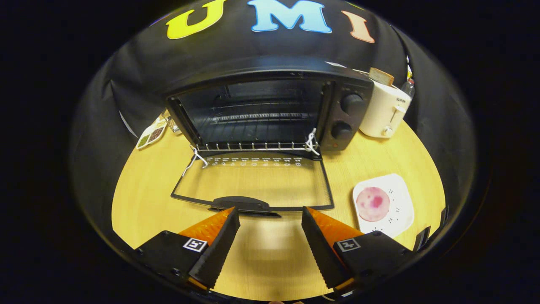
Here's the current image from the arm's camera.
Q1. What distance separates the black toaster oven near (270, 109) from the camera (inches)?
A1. Around 13.0 inches

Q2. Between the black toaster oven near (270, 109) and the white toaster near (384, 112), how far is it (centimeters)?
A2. Around 28.9 centimeters

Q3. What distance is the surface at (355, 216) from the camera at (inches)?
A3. Around 7.0 inches

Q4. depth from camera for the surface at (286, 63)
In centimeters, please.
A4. Around 16.0 centimeters

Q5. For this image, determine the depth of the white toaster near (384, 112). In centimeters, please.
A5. Around 22.0 centimeters

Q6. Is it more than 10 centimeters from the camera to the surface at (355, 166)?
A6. Yep

